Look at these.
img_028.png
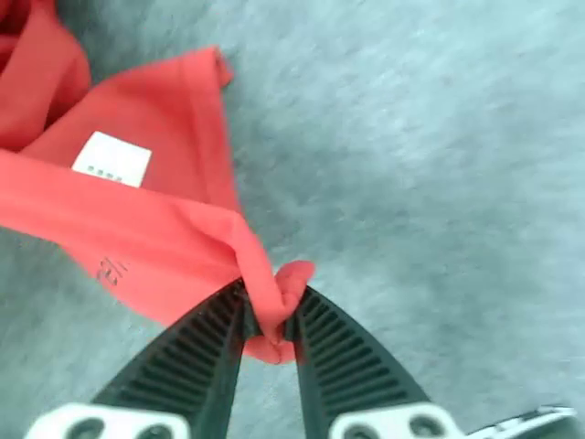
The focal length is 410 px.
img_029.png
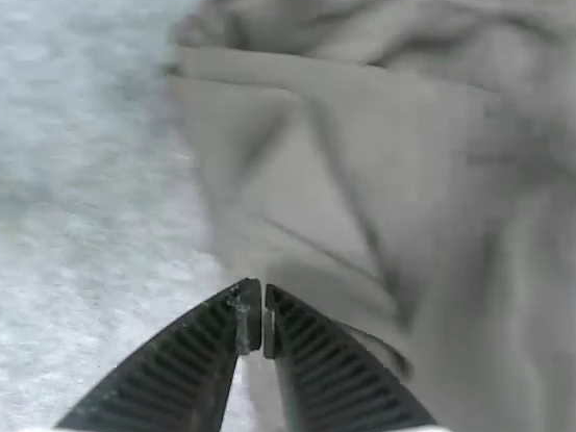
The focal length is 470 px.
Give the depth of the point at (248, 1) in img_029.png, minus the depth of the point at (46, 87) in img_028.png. -50mm.
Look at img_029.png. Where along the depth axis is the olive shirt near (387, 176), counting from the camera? Approx. 153mm.
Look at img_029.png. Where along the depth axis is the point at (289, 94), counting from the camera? Approx. 143mm.
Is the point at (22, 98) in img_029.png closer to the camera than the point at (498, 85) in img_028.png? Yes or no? Yes.
